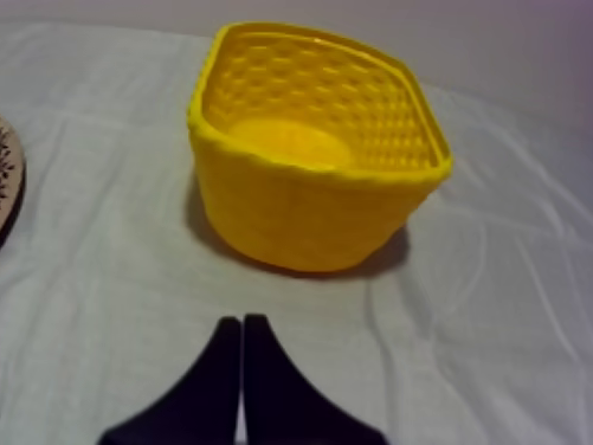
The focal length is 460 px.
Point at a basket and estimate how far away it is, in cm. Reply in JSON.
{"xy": [345, 191], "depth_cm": 26.9}
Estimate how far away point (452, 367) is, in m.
0.30
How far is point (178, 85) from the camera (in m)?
0.50
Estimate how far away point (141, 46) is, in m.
0.56
